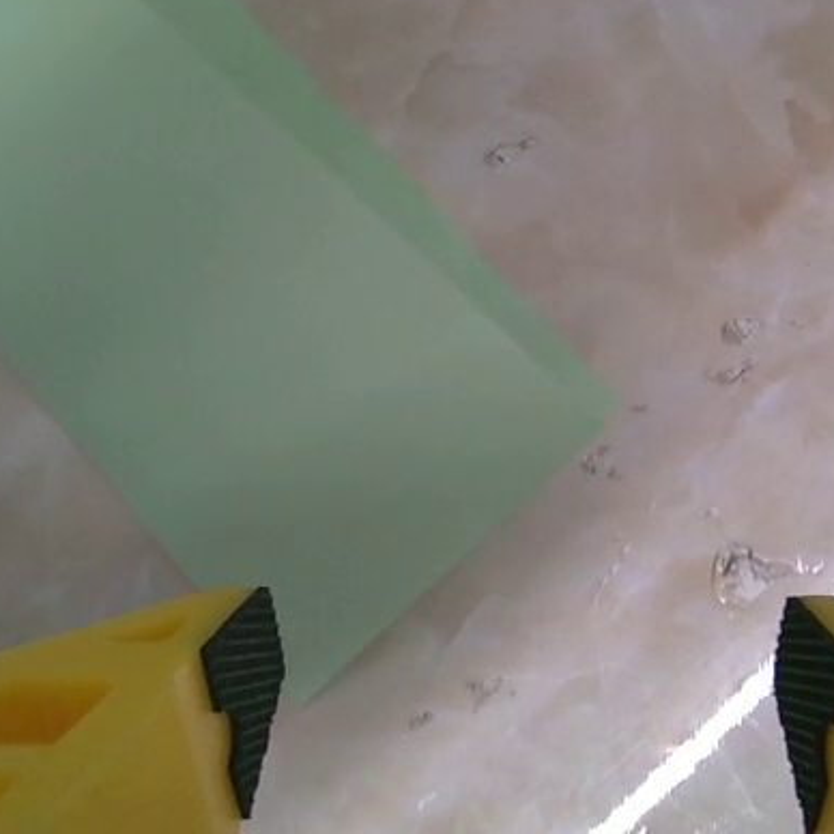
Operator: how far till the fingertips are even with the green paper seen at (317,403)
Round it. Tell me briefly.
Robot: 10 cm ahead.
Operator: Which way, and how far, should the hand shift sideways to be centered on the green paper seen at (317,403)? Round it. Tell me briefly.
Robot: Should be 5 cm left.
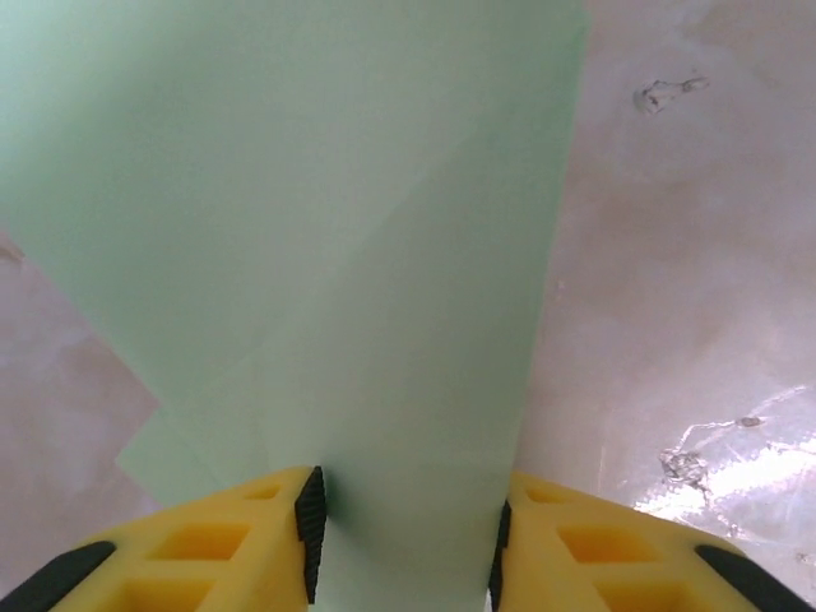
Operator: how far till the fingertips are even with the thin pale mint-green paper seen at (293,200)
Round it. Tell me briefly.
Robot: 5 cm ahead.
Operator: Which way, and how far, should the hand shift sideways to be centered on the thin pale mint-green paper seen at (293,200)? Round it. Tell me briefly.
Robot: Should be 3 cm left.
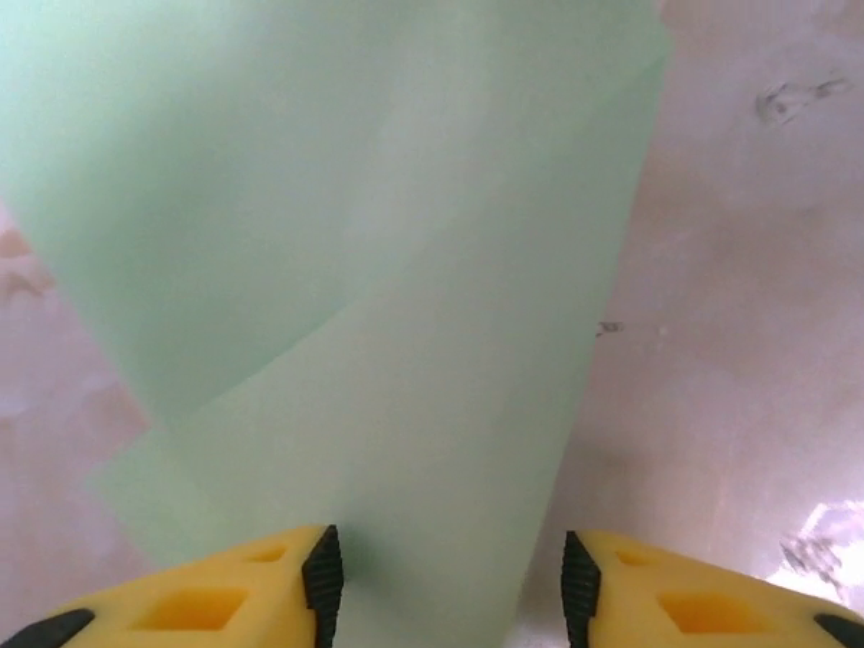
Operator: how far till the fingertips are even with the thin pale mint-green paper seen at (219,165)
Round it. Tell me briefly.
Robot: 6 cm ahead.
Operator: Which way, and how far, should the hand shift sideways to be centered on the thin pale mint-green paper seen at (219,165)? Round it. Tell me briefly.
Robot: Should be 5 cm left.
